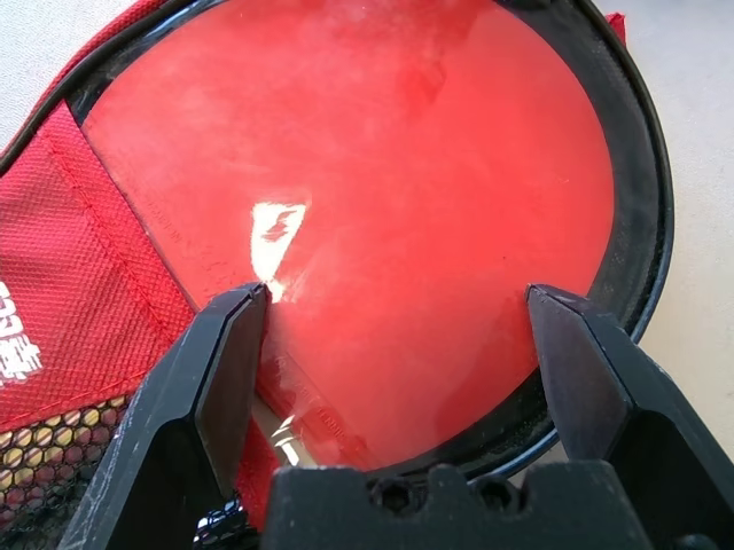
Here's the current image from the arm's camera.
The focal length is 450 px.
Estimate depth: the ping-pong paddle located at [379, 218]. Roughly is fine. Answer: Maybe 12 cm.
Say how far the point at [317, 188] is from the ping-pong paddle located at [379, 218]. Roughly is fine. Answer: Roughly 2 cm in a straight line.
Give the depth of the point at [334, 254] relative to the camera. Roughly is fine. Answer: Its depth is about 12 cm.
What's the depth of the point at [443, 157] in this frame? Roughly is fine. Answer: The depth is 13 cm.
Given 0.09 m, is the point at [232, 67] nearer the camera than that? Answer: No
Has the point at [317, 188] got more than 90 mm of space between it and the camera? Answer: Yes
